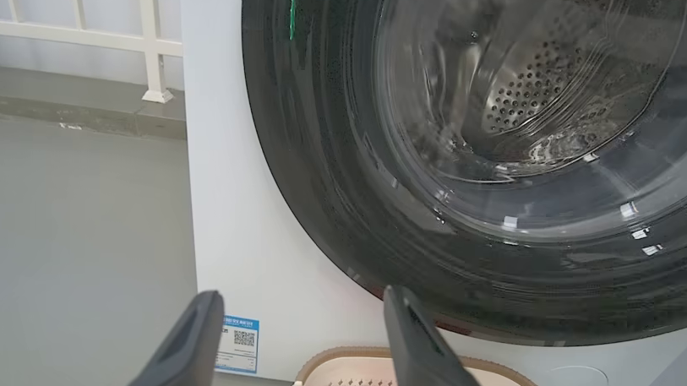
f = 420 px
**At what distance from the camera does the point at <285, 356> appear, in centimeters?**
Roughly 52.0 cm

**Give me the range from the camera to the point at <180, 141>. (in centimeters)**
Roughly 113.5 cm

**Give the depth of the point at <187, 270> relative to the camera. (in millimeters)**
Roughly 726 mm

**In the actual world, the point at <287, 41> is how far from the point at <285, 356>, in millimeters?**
Roughly 383 mm

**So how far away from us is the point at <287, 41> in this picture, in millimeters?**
Roughly 299 mm

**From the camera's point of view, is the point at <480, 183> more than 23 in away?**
No

